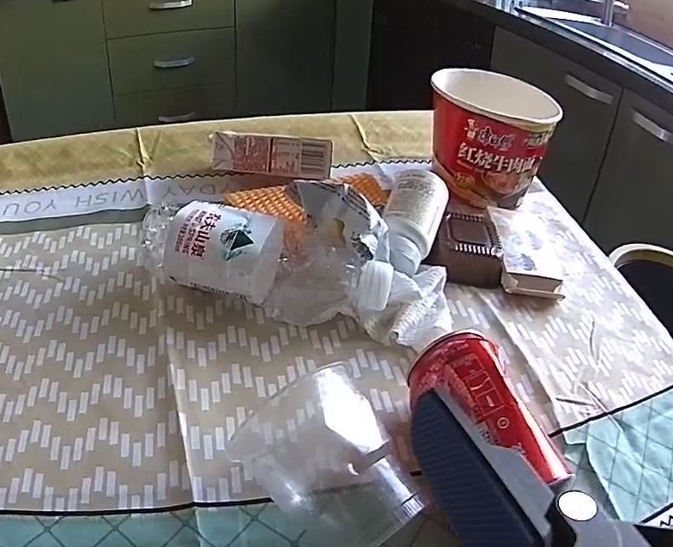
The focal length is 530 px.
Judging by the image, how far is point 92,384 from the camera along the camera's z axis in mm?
300

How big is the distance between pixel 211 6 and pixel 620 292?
1682 millimetres

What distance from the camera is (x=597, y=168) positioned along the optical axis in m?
0.977

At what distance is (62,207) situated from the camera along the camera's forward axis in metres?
0.443

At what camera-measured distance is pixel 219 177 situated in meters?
0.508

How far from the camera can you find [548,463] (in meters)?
0.223

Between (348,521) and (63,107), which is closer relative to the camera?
(348,521)

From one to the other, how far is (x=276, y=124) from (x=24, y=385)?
1.279 feet

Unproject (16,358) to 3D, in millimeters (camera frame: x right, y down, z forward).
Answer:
(-210, 60, 303)

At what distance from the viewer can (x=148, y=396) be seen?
0.302 metres

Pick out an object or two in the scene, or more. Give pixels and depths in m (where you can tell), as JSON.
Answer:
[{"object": "crushed bottle", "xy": [249, 258], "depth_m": 0.338}, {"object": "clear plastic cup", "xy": [326, 464]}, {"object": "red can", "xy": [489, 404], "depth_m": 0.247}]

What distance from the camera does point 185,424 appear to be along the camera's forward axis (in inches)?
11.36

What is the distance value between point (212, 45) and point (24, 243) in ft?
5.149

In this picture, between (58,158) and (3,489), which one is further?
(58,158)

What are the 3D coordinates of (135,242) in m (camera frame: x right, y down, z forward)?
(-0.166, -0.026, 0.415)

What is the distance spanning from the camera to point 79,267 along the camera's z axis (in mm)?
383

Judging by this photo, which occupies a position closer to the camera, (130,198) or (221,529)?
(221,529)

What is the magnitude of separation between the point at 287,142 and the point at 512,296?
24.1 cm
